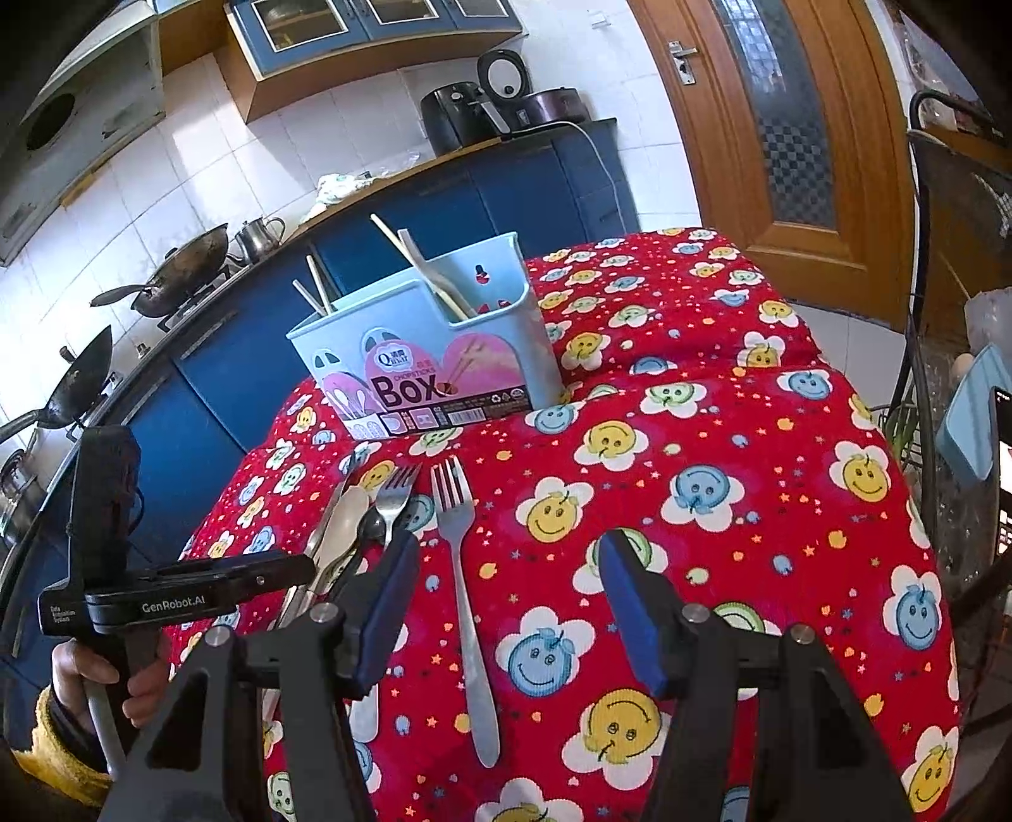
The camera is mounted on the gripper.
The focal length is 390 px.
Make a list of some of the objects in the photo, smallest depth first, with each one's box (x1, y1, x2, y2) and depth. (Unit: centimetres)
- silver metal fork: [431, 456, 500, 768], 22.6 cm
- silver metal fork: [374, 463, 421, 550], 22.7 cm
- blue plastic storage box: [287, 233, 563, 439], 25.3 cm
- blue kitchen cabinet: [171, 243, 315, 452], 64.4 cm
- blue kitchen cabinet: [313, 170, 497, 293], 84.9 cm
- silver metal kettle: [229, 217, 285, 265], 86.5 cm
- black air fryer: [420, 82, 499, 156], 92.7 cm
- blue kitchen cabinet: [470, 137, 587, 257], 98.5 cm
- blue kitchen cabinet: [552, 120, 639, 240], 114.6 cm

